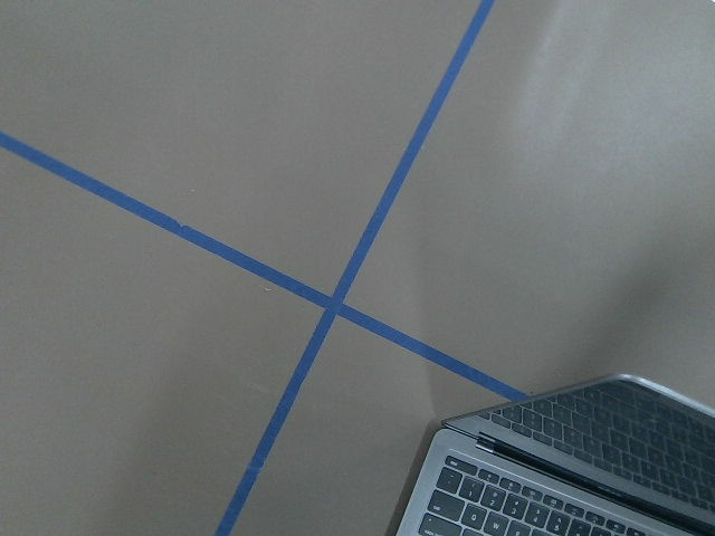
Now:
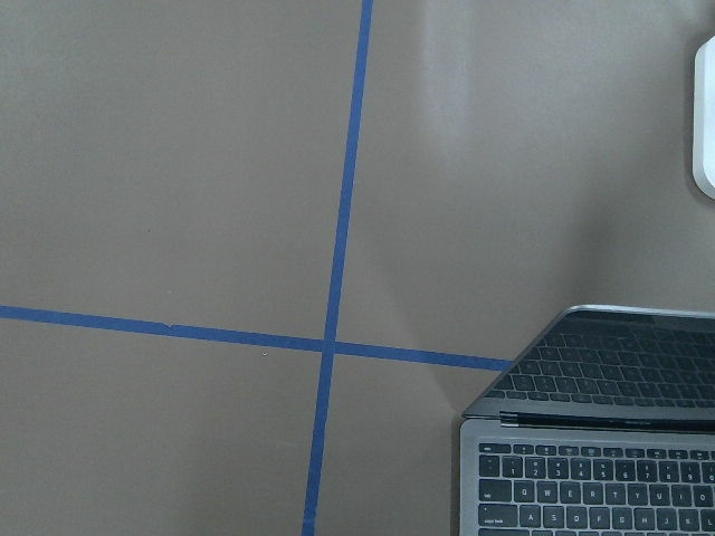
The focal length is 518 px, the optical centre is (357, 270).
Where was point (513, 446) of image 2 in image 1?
[480, 469]
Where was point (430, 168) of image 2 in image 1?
[504, 161]
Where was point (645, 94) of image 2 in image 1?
out of view
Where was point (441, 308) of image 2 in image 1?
[461, 309]
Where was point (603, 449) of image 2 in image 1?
[566, 504]
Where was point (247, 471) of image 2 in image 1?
[209, 399]
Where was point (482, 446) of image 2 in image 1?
[449, 458]
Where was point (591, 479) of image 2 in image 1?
[543, 528]
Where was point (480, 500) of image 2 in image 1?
[428, 510]
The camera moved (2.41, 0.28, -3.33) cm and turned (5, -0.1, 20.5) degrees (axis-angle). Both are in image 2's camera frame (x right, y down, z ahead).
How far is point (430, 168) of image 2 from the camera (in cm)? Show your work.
Match in image 1: (504, 161)
Lens distortion: small
Corrected for the turn = (504, 161) rotated by (-5, 0.1, -20.5) degrees = (464, 163)
Disparity in x = 464 − 430 = 34 px
Pixels from centre = 464 − 357 = 107 px
Depth = (focal length × move right − pixels from centre × move ahead) ÷ disparity = (518 × 2.41 − 107 × (-3.33)) ÷ 34 = (1248.38 − (-356.31)) ÷ 34 = 1604.69 ÷ 34 = 47.2 cm
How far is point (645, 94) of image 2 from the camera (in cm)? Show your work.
Match in image 1: out of view, so can't triangulate
Estimated depth ≈ 50.3 cm
